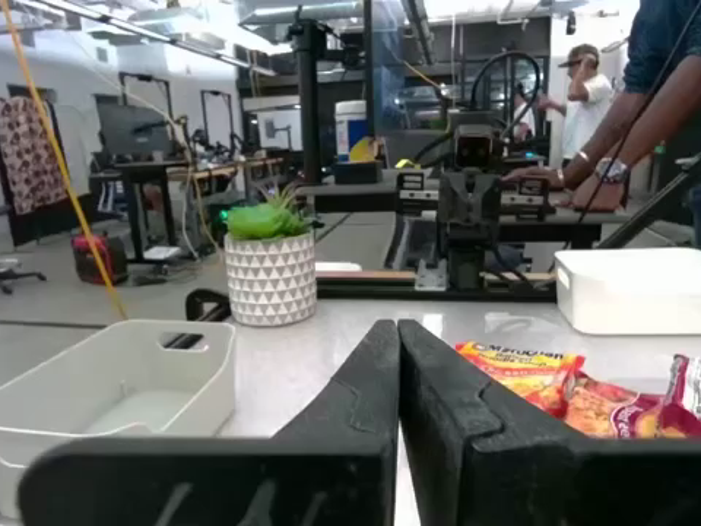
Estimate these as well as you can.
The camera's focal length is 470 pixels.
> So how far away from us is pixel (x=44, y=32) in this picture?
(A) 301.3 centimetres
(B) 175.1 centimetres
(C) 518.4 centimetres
(C)
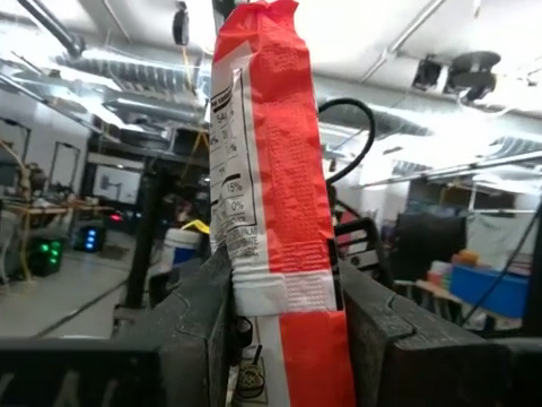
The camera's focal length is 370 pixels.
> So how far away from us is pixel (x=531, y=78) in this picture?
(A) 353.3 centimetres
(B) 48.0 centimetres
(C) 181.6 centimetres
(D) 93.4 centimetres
(A)
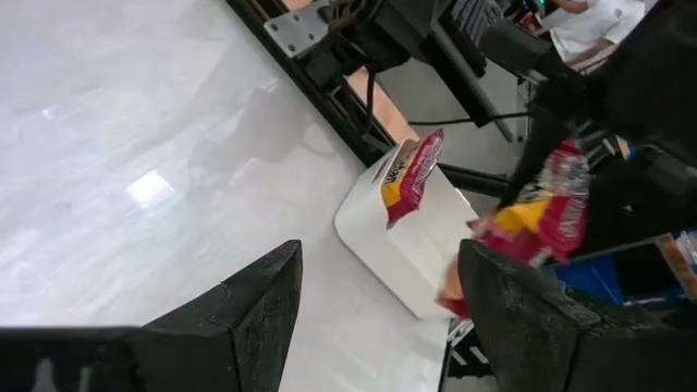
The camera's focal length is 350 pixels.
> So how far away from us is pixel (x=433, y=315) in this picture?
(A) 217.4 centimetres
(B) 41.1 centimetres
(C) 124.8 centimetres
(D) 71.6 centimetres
(B)
